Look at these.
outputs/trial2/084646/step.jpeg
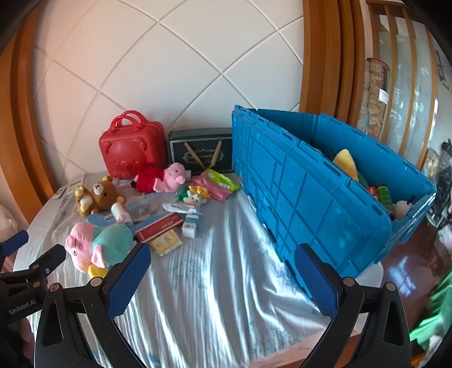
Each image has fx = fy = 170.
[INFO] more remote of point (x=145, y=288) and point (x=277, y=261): point (x=277, y=261)
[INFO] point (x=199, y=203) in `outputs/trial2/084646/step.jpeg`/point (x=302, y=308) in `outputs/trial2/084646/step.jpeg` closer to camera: point (x=302, y=308) in `outputs/trial2/084646/step.jpeg`
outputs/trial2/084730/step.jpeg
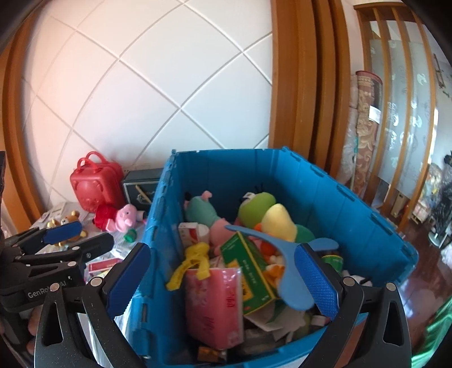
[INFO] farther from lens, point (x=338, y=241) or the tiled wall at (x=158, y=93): the tiled wall at (x=158, y=93)
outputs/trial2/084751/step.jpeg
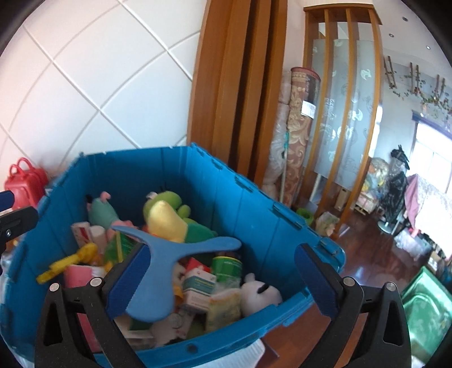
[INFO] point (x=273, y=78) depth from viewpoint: 77cm
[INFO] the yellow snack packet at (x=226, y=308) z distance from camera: 18cm
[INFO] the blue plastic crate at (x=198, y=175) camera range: 52cm
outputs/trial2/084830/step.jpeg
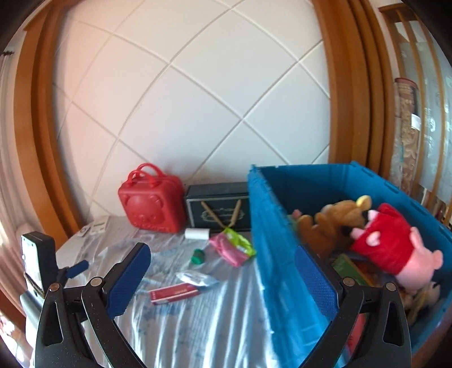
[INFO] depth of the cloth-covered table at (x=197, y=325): 36cm
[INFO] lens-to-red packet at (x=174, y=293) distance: 43cm
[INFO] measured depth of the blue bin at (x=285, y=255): 23cm
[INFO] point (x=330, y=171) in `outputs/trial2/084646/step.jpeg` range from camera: 20cm
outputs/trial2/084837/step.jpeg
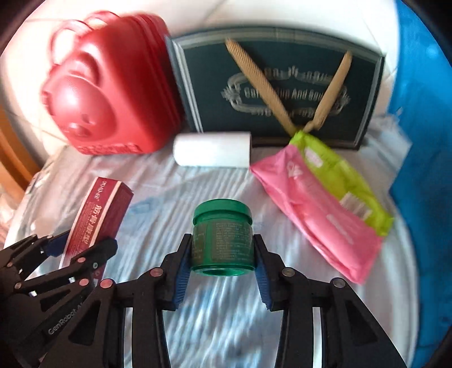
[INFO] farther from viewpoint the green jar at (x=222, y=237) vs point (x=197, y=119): point (x=197, y=119)
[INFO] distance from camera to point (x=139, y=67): 15cm
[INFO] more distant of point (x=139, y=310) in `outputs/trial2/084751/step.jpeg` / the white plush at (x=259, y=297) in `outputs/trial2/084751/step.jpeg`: the white plush at (x=259, y=297) in `outputs/trial2/084751/step.jpeg`
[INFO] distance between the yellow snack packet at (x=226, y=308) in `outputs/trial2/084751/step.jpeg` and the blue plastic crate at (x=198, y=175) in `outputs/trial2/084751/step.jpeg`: 40cm
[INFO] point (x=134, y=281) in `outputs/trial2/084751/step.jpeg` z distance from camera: 8cm
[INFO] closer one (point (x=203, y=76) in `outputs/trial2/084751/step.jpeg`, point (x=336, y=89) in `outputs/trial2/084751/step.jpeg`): point (x=203, y=76) in `outputs/trial2/084751/step.jpeg`
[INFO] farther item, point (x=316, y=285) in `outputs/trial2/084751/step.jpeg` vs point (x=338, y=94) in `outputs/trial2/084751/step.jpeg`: point (x=338, y=94) in `outputs/trial2/084751/step.jpeg`
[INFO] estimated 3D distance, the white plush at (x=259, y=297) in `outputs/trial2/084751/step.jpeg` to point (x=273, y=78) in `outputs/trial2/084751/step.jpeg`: 98cm
